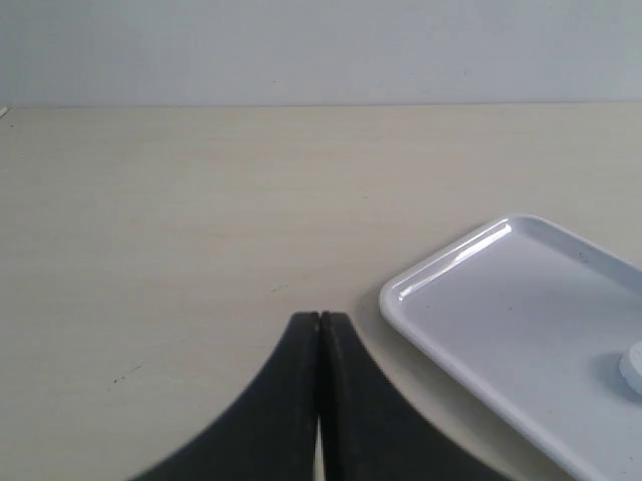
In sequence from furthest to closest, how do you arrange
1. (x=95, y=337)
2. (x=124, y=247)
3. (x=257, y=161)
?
(x=257, y=161)
(x=124, y=247)
(x=95, y=337)

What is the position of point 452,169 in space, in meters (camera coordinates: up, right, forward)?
(0.052, 0.143, 0.529)

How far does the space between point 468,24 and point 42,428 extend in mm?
597

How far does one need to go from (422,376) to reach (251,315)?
12.6 centimetres

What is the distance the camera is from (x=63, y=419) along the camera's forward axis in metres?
0.293

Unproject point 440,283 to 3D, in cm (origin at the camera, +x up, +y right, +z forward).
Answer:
(-5.0, 9.4, 38.3)

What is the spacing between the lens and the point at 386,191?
1.619ft

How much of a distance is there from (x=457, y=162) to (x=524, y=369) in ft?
0.898

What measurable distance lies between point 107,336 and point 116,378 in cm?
3.9

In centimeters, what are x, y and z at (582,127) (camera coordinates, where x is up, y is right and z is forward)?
(11.1, 32.2, 60.9)

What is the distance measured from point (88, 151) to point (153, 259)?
0.220 m

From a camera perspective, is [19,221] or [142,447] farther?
[19,221]

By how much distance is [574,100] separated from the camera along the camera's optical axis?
26.67 inches

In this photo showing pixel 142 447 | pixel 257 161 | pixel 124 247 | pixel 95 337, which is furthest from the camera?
pixel 257 161

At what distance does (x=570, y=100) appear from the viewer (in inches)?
26.67

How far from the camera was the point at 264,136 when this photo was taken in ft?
1.936

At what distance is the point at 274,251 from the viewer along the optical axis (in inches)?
16.38

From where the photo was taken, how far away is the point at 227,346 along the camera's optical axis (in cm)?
33.4

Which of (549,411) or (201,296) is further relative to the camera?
(201,296)

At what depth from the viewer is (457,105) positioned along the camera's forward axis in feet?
2.202

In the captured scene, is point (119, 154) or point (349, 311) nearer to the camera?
point (349, 311)

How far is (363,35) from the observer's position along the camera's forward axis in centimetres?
61.6

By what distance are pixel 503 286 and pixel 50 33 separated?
1.870 feet
